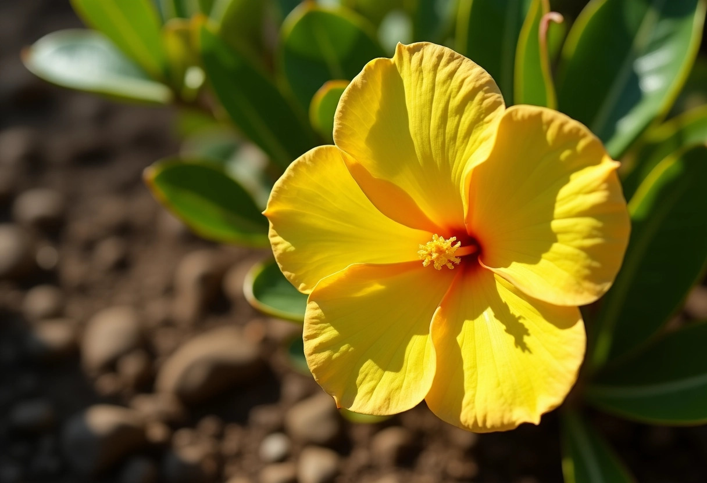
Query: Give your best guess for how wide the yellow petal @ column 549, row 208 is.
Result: 4.7cm
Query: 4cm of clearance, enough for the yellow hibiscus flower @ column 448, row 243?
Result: no
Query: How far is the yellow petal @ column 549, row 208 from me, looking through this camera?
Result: 23.3cm
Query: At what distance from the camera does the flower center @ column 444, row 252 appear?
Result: 24.9cm
